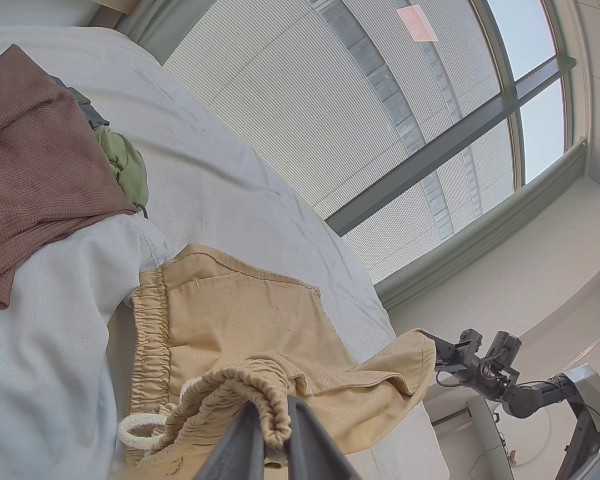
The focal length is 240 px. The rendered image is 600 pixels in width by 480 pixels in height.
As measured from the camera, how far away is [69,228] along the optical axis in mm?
126

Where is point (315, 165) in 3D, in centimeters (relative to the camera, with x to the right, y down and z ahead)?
(9.2, -43.4, 136.7)

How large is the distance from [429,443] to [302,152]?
149.2 cm

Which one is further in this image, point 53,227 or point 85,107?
point 85,107

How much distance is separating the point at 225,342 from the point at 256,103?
3.838ft

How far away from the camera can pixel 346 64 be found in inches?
42.51

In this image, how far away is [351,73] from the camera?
43.77 inches

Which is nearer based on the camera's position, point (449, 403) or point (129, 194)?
point (129, 194)

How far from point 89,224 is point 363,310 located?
0.901 metres

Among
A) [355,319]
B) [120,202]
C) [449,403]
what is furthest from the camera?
[449,403]

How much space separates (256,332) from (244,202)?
1.136 ft

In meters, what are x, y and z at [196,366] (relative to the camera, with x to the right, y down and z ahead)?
(-0.083, 0.101, 0.161)

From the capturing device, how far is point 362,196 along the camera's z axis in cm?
159.6

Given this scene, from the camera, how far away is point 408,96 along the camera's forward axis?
1.244 m

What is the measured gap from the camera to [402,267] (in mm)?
1899

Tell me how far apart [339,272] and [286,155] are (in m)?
0.721

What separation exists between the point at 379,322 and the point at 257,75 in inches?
50.85

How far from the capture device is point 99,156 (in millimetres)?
182

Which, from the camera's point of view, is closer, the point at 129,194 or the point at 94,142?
the point at 94,142

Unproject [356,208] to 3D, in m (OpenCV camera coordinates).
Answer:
(0.374, -0.211, 1.581)

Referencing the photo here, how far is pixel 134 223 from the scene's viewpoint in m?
0.194

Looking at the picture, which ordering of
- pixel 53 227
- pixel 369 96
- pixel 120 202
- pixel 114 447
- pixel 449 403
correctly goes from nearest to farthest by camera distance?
pixel 114 447
pixel 53 227
pixel 120 202
pixel 369 96
pixel 449 403

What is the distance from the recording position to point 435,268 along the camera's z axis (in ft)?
6.119
